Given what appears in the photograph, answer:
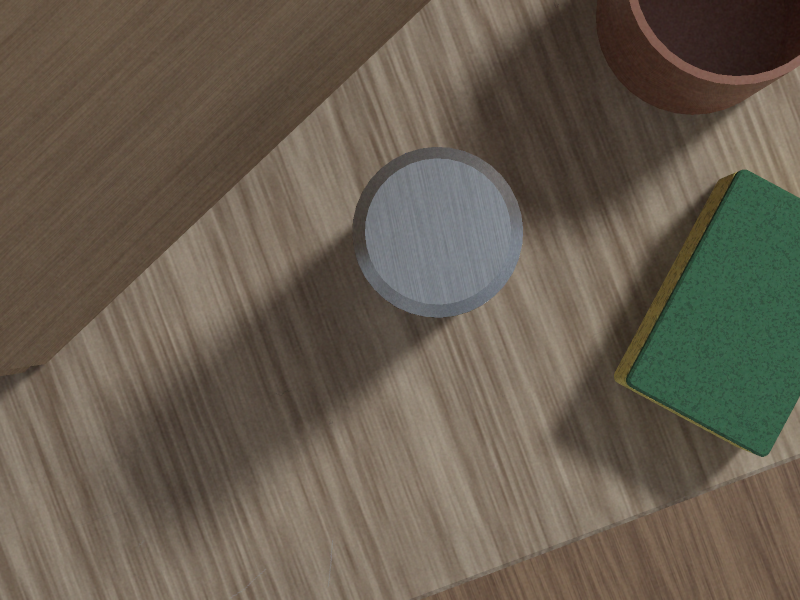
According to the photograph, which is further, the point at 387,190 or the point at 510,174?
the point at 510,174

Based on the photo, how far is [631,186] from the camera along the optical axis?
0.604m

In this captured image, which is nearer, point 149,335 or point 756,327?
point 756,327

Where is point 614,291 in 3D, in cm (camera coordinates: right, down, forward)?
(8.5, -0.3, 60.4)

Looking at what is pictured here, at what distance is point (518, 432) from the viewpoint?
603 mm

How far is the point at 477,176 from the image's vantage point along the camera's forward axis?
1.542 ft

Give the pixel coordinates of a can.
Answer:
(437, 232)

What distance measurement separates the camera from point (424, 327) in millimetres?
604

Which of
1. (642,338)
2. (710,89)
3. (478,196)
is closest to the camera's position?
(478,196)

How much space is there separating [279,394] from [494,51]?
0.525 feet

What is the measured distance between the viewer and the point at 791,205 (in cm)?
56.5

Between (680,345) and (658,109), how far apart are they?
10.0 cm

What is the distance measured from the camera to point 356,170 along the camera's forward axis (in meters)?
0.604

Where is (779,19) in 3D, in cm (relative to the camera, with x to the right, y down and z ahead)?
(14.9, -11.0, 60.1)

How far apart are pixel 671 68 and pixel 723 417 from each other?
0.131 m

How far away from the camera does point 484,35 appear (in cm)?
60.5

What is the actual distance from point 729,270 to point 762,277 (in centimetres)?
1.2

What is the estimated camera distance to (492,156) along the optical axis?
0.604 meters
